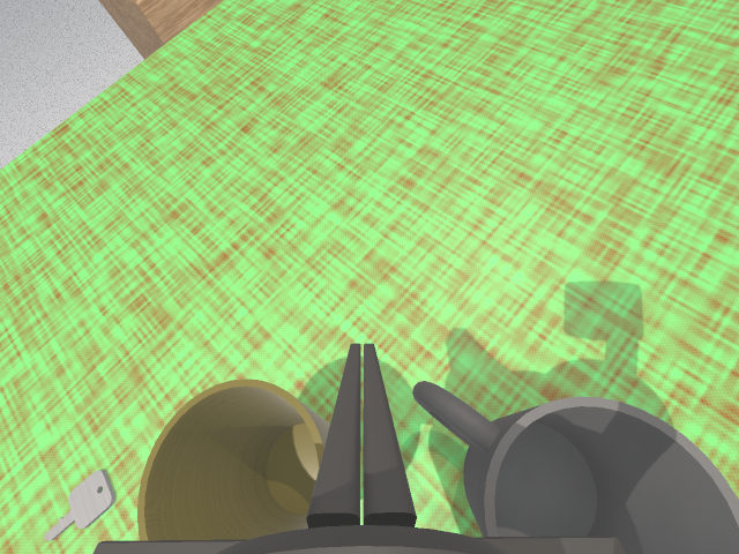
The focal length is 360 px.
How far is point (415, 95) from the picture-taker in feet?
1.06

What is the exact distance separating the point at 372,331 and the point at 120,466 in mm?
187

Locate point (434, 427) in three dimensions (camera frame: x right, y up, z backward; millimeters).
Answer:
(39, -89, -211)

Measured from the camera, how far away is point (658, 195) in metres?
0.24

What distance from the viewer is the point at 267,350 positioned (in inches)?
9.81

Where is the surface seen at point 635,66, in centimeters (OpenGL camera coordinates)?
(21.9, 17.3, -29.4)

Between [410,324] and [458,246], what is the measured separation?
0.07 meters

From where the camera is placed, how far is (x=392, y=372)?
228 millimetres

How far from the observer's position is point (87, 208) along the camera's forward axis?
1.115 feet

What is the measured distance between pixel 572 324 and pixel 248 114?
337 mm

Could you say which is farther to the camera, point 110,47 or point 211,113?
point 110,47

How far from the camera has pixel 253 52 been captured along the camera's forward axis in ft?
1.30

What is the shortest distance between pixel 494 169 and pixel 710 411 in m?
0.20

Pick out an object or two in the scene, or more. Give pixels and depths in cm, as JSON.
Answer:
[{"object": "mug", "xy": [589, 476], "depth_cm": 18.5}, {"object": "key", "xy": [86, 503], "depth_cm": 22.5}, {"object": "cup", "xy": [232, 465], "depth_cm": 18.7}]

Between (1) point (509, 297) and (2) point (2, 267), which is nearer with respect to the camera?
(1) point (509, 297)

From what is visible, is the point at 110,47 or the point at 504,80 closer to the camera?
the point at 504,80

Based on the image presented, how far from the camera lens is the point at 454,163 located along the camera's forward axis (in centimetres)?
28.6

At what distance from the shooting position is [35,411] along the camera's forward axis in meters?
0.26
